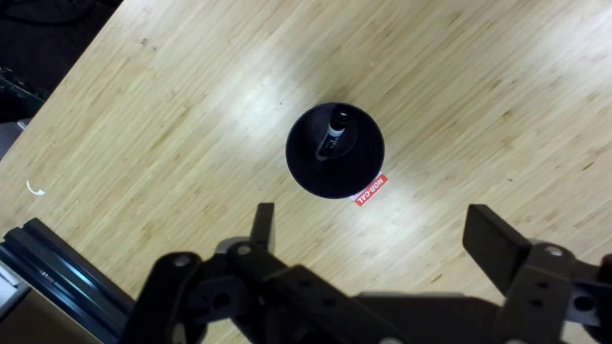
Relative to the camera, the spot at pixel (318, 174) sits at a depth of 0.368 m.
Relative to the camera, the spot at pixel (64, 21) sits at a depth of 1.127 m.
Relative to the camera, the spot at pixel (265, 228) sits at a depth of 0.132 m.
